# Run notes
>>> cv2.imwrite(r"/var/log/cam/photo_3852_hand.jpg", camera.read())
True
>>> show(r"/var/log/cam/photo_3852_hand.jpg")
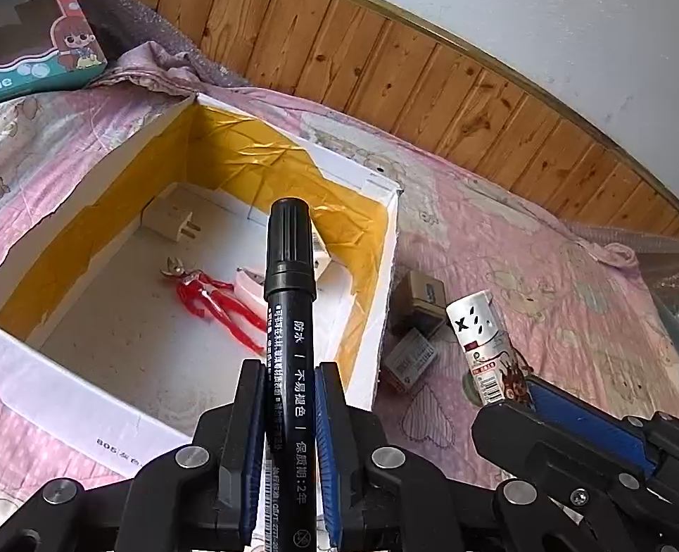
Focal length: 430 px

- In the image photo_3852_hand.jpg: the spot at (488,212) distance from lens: 0.751m.
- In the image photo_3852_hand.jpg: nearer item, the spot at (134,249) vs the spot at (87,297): The spot at (87,297).
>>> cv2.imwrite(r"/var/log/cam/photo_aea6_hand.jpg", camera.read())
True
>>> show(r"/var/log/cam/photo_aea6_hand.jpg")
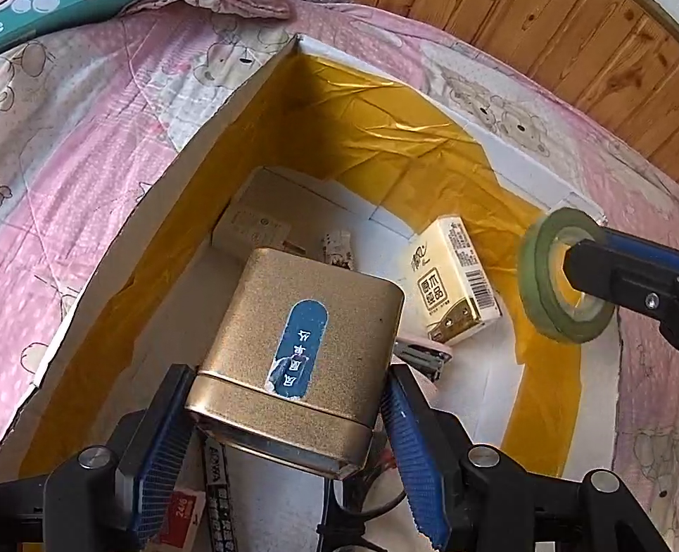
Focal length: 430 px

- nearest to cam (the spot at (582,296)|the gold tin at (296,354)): The gold tin at (296,354).
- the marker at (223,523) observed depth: 0.191m.
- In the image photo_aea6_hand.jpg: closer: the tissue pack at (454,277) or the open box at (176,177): The open box.
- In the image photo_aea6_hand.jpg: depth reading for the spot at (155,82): 0.325m.
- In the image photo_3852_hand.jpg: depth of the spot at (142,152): 0.330m.
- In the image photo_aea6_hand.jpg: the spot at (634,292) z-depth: 0.120m.
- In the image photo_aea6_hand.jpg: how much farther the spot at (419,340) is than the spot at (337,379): 0.163m.
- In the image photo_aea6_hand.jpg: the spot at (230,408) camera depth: 0.098m.
